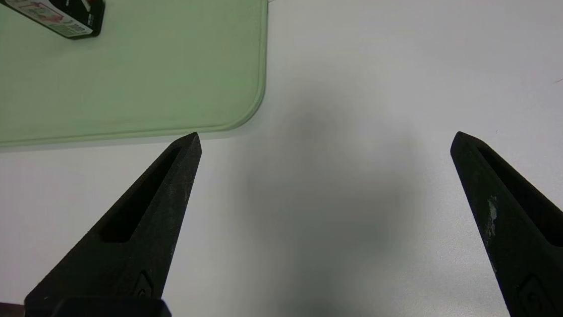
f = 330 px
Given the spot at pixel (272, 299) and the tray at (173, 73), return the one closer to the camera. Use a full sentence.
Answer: Comparing how far the spot at pixel (272, 299) and the tray at (173, 73) are from the camera, the nearer is the spot at pixel (272, 299).
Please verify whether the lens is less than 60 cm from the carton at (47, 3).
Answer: yes
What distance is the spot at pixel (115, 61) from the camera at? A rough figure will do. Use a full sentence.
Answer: Seen from the camera, the spot at pixel (115, 61) lies at a depth of 31 cm.
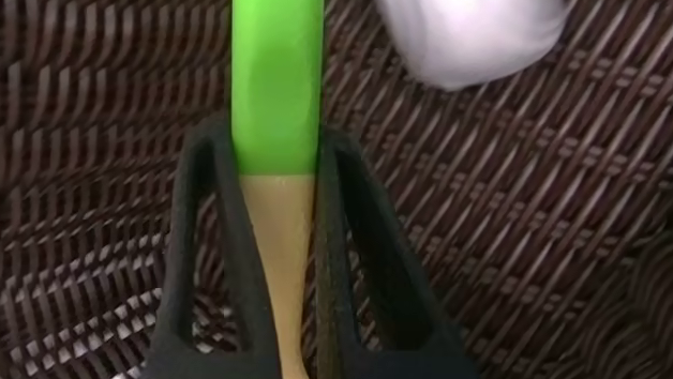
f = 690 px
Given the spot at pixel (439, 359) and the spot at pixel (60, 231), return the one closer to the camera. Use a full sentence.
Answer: Comparing how far the spot at pixel (439, 359) and the spot at pixel (60, 231) are from the camera, the nearer is the spot at pixel (439, 359).
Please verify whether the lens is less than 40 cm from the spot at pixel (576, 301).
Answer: yes
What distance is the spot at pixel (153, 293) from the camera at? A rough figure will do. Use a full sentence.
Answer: Seen from the camera, the spot at pixel (153, 293) lies at a depth of 25 cm.
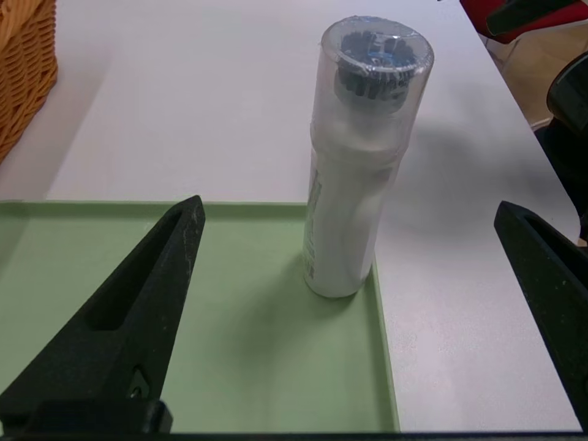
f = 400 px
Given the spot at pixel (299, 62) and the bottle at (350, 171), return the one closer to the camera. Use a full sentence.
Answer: Comparing how far the spot at pixel (299, 62) and the bottle at (350, 171) are from the camera, the nearer is the bottle at (350, 171).
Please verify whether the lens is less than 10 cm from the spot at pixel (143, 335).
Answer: yes
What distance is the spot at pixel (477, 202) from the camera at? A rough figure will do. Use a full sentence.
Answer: Seen from the camera, the spot at pixel (477, 202) lies at a depth of 29 cm.
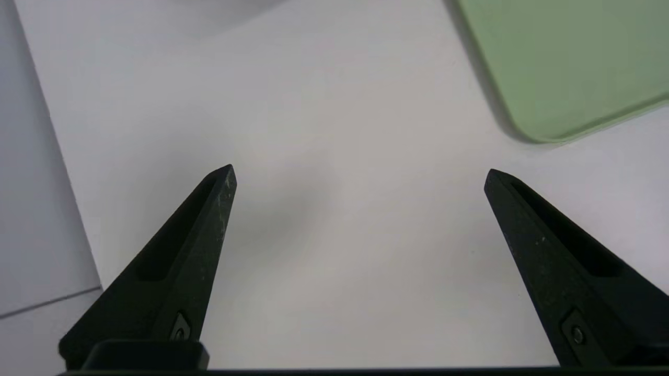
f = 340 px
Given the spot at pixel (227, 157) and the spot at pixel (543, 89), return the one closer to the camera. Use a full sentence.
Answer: Comparing how far the spot at pixel (227, 157) and the spot at pixel (543, 89) are from the camera, the nearer is the spot at pixel (543, 89).
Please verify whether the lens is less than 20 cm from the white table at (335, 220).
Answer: no
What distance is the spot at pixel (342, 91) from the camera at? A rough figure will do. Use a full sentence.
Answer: Seen from the camera, the spot at pixel (342, 91) lies at a depth of 31 cm.
